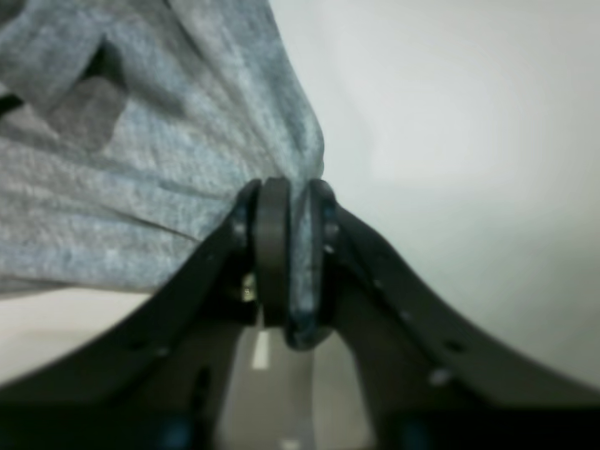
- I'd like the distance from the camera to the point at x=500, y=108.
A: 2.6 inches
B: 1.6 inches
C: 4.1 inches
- C
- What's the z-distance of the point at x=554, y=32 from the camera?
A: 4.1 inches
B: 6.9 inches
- A
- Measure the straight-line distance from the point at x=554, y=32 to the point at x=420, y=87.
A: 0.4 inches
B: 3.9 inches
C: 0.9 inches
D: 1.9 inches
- D
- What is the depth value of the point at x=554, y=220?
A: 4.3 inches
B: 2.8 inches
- A
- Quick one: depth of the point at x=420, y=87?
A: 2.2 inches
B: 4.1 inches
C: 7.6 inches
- B
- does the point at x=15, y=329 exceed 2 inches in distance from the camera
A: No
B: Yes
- B
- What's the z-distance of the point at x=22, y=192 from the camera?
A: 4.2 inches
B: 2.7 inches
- A
